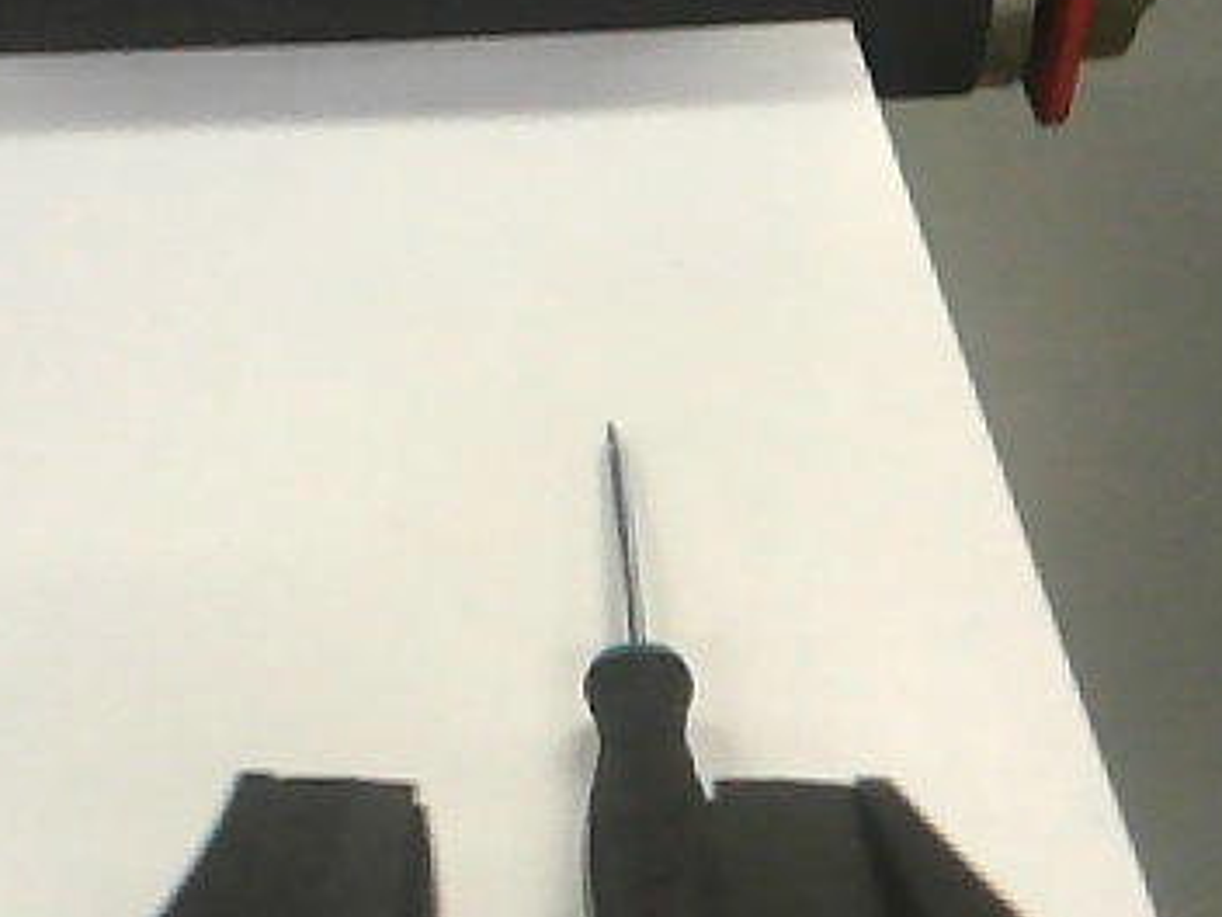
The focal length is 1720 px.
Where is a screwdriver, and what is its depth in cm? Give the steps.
Pixel: (647, 797)
Opposite edges: (598, 762), (692, 762)
Size in pixels = 692 - 598 = 94 px
Real size ≈ 2.1 cm
Distance = focal length * real size / size in pixels = 1720 * 2.1 / 94 = 38.4 cm
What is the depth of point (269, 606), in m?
0.450
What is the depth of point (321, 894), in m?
0.096
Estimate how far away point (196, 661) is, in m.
0.436
